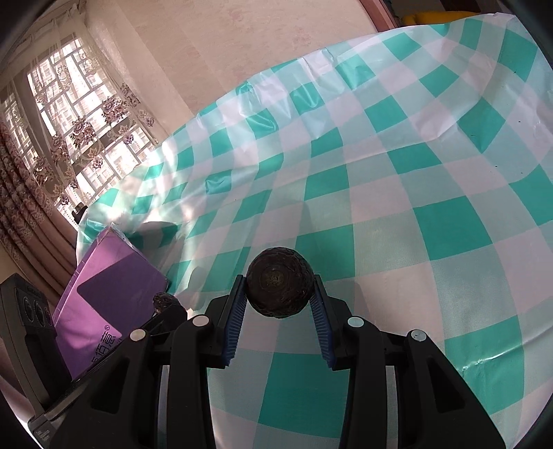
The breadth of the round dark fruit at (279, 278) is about 3.7cm.
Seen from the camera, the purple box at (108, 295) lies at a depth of 18.9cm.
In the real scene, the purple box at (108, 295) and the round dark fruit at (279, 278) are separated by 23.1cm, point to point.
